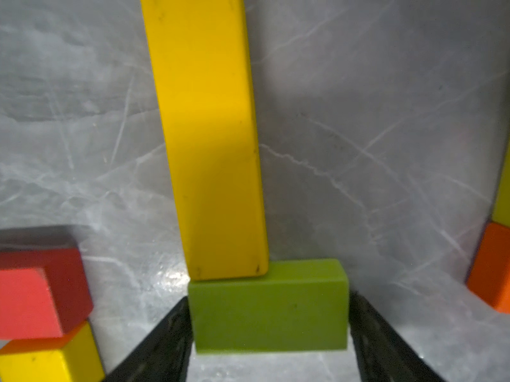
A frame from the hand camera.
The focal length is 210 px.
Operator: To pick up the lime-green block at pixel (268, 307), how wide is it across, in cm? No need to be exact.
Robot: Best guess: 3 cm.
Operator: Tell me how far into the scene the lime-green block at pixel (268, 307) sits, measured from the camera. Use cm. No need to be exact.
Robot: Depth: 8 cm.
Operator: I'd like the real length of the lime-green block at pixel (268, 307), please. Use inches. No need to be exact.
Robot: Probably 2 in.
